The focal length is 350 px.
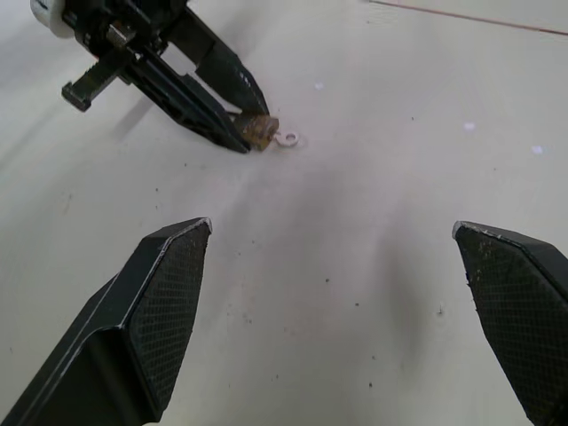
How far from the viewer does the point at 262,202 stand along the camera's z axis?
0.172m

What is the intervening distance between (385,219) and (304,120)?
7.5 centimetres

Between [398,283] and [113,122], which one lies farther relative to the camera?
[113,122]

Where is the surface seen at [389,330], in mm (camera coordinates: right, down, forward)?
(42, 45, 134)

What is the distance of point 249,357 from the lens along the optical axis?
132 mm

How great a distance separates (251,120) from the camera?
0.651 feet

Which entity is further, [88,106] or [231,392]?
[88,106]

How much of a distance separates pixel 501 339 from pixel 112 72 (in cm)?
18.1

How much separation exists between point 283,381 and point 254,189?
9.0 centimetres

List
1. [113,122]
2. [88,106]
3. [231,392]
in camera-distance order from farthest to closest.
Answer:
[113,122], [88,106], [231,392]

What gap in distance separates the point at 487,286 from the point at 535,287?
0.016 meters

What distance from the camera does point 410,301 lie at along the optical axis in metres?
0.138

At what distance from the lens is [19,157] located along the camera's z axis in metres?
0.211

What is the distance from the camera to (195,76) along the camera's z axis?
9.37 inches

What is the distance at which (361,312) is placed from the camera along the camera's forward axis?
139 mm

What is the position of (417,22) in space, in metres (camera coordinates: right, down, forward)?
(0.094, -0.129, 0.235)

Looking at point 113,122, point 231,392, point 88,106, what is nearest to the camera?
point 231,392

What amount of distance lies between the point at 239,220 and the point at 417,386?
0.100 m

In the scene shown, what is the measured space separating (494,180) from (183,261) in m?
0.150

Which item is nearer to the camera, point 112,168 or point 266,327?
point 266,327

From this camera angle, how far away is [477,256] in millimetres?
91

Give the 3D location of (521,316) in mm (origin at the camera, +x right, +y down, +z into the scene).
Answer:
(51, 22, 73)

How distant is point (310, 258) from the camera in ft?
0.503
